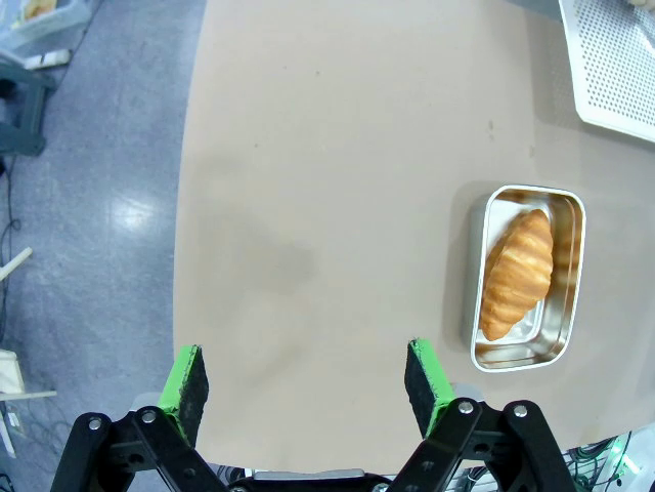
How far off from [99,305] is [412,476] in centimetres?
148.7

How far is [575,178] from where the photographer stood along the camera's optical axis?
0.373m

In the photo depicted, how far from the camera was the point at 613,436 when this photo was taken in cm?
43.0

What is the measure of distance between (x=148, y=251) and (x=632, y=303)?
1.355 meters

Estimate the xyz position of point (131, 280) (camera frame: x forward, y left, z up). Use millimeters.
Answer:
(1235, 721, -108)

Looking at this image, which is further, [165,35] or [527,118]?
[165,35]

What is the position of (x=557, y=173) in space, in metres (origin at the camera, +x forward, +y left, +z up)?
(0.371, -0.268, 0.090)

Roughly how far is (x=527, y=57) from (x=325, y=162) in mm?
276

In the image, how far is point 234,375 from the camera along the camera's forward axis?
1.250 feet

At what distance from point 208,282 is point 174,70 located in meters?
1.116

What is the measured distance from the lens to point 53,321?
4.105ft

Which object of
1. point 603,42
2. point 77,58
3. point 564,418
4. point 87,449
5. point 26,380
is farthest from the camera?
point 26,380

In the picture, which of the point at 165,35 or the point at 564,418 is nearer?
the point at 564,418

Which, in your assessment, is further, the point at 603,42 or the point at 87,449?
the point at 603,42

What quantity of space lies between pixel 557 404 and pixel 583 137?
1.148 feet

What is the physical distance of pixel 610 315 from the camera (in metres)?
0.398

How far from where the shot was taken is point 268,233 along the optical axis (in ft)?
1.199

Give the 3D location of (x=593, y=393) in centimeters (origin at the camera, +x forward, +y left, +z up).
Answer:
(41.2, -38.2, -20.4)

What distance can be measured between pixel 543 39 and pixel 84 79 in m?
1.515

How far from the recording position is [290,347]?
1.247 feet

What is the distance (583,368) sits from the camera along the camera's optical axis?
40.5cm

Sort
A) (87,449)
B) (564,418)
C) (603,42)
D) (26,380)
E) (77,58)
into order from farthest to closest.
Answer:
(26,380), (77,58), (564,418), (603,42), (87,449)

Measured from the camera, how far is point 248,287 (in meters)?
0.371
